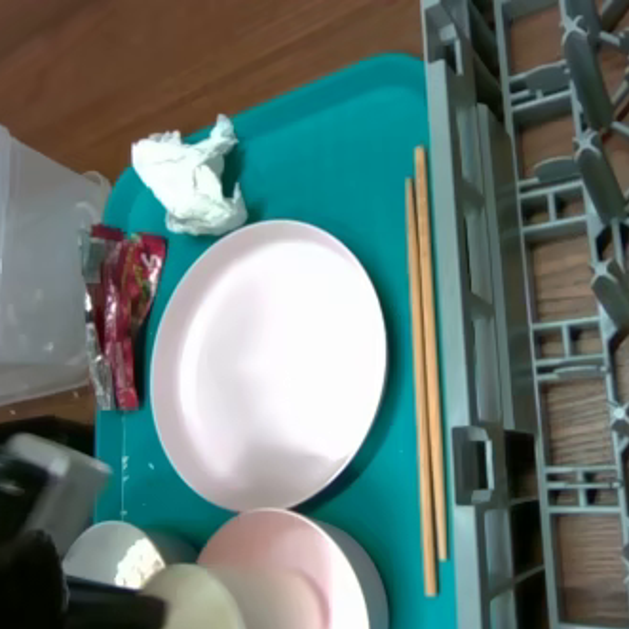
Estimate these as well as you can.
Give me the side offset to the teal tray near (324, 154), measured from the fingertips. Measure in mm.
23 mm left, more or less.

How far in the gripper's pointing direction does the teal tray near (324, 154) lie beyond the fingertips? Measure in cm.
36.0 cm forward.

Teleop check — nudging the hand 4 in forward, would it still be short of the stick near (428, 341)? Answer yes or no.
yes

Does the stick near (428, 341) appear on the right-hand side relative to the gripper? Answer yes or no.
yes

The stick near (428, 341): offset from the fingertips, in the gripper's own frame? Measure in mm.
Move the gripper 41 mm right, 74 mm down and 246 mm forward.

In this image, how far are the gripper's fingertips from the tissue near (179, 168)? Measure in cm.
The tissue near (179, 168) is 38.9 cm away.

